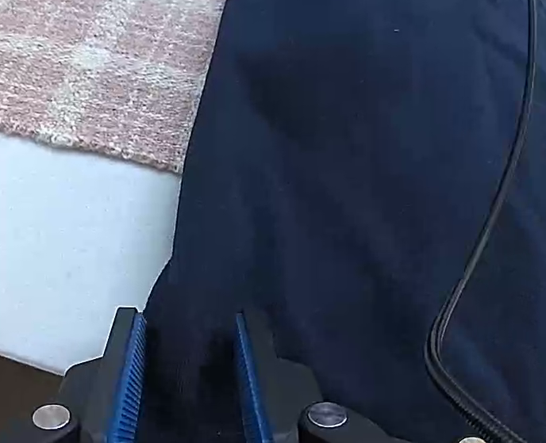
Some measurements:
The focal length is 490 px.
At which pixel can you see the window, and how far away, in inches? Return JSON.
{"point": null, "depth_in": null}
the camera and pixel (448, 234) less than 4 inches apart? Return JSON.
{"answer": false}
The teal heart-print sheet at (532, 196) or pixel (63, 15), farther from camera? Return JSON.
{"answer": null}
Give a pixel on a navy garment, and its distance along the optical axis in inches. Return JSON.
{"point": [452, 101], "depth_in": 7.2}
